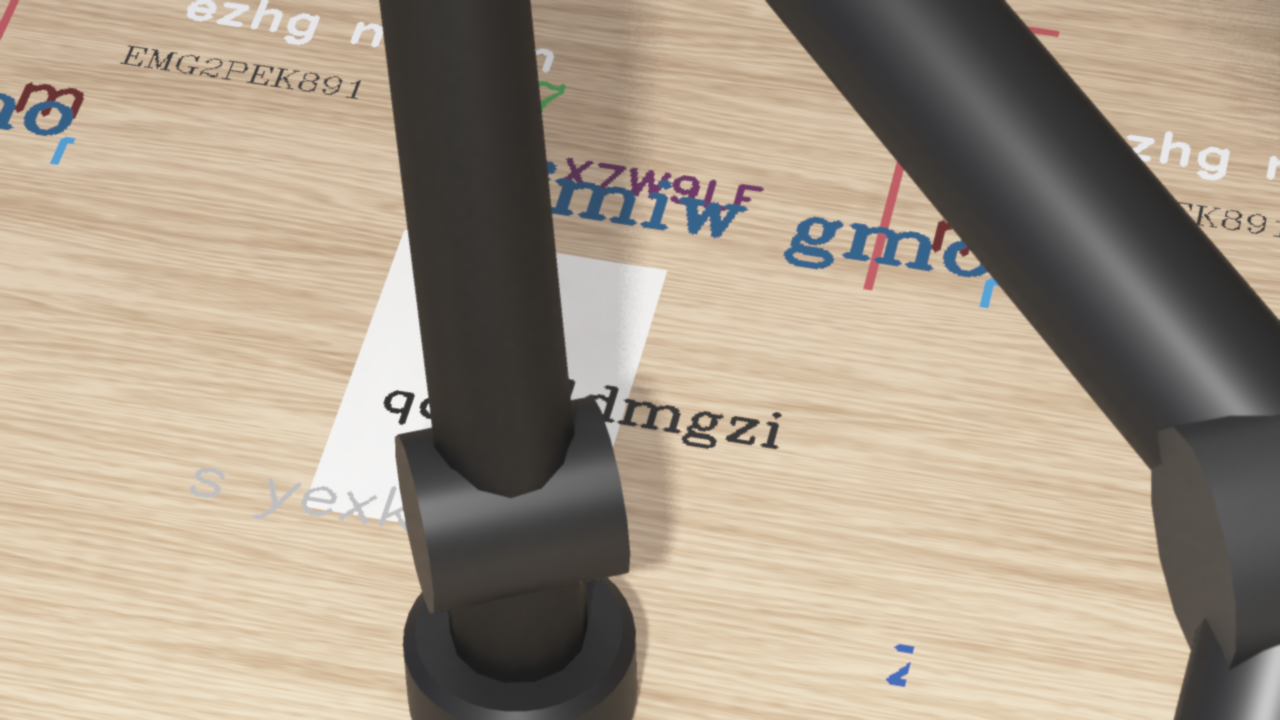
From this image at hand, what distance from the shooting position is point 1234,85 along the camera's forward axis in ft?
5.011

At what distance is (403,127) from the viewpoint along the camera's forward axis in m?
1.195

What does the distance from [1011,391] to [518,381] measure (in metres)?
0.253

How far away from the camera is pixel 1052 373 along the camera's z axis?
1.438 m

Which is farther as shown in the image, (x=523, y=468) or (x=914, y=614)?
(x=914, y=614)

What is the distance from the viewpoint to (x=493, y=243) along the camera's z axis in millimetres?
1207

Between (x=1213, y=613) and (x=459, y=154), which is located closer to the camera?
(x=1213, y=613)

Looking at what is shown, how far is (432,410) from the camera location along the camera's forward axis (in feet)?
4.109

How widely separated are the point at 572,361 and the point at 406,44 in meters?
0.286

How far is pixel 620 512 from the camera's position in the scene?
4.135ft

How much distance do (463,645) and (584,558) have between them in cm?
6.5

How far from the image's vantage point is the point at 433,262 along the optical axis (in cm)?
121.5

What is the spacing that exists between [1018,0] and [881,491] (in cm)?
23.6

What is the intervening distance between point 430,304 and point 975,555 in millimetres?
244

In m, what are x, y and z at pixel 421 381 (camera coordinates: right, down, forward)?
(-0.072, 0.007, 1.440)

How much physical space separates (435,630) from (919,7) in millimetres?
413

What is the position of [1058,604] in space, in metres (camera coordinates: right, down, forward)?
(0.132, 0.077, 1.373)

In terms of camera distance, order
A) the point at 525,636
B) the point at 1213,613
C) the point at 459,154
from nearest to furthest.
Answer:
the point at 1213,613
the point at 459,154
the point at 525,636

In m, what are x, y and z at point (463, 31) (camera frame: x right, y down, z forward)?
(-0.047, -0.088, 1.168)

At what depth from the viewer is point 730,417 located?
1.428 metres

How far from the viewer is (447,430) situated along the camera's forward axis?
1248 millimetres

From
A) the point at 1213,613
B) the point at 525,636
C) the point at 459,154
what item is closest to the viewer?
the point at 1213,613
